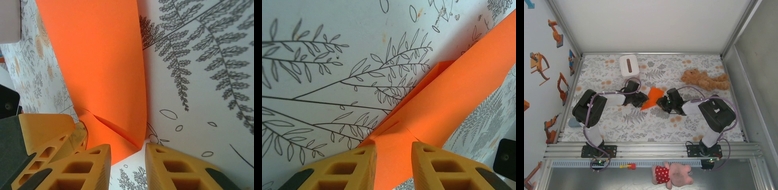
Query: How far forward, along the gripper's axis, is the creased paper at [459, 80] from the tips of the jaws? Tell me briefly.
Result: The creased paper at [459, 80]: 35 mm.
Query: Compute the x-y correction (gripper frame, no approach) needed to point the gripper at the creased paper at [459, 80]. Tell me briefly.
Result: Shift it 45 mm right and 28 mm up.
